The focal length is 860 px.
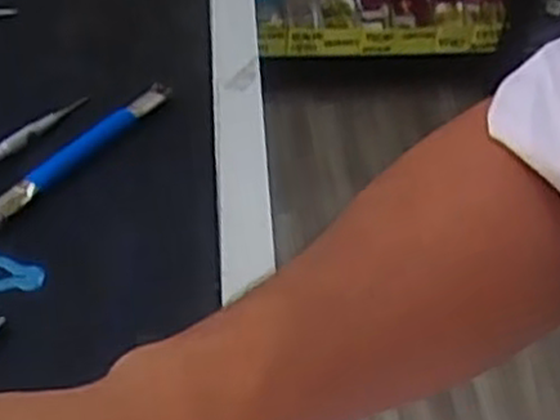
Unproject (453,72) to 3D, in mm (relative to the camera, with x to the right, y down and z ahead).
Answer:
(442, -355, 2347)

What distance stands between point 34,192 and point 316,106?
1.773 m

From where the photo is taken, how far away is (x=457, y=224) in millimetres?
326

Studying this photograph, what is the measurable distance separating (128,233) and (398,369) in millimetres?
145

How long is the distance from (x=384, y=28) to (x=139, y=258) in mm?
1890

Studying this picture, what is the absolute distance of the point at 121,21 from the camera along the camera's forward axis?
0.576 m

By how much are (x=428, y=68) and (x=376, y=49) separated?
178 millimetres

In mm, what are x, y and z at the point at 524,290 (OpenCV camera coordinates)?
(94, 32, 352)

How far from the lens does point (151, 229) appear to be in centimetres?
40.3

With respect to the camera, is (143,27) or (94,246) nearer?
(94,246)

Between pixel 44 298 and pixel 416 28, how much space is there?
6.484ft

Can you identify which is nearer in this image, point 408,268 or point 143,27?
point 408,268

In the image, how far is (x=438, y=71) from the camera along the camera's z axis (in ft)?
7.646

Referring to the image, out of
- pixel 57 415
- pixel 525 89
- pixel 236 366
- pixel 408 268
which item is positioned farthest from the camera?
pixel 525 89

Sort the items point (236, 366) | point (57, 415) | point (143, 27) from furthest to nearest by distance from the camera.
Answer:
point (143, 27) → point (236, 366) → point (57, 415)

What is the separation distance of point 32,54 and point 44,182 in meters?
0.147

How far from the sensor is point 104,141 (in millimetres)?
445

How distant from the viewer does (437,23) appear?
2249 millimetres

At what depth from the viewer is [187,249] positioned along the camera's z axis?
39.5cm

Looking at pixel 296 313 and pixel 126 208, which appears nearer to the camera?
pixel 296 313

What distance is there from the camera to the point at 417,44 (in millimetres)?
2253

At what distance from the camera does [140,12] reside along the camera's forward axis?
585 mm

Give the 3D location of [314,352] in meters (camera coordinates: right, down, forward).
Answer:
(0.010, 0.045, 0.275)
